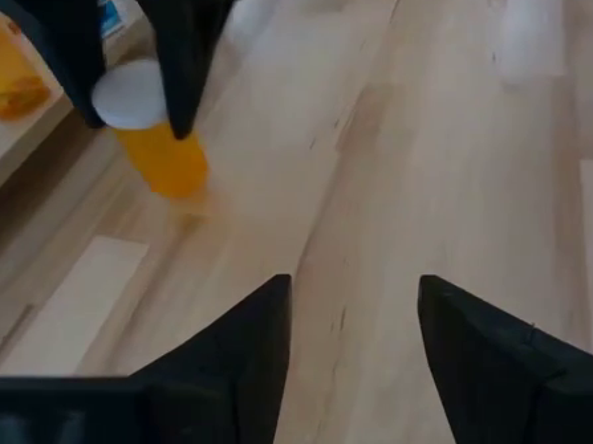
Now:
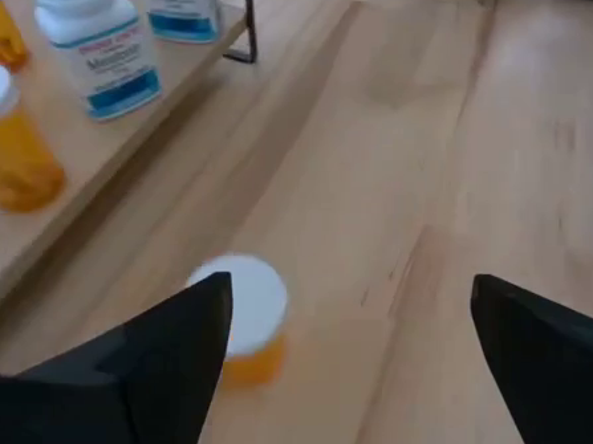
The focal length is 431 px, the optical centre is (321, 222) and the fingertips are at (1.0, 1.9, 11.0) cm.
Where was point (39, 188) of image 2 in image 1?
[25, 94]
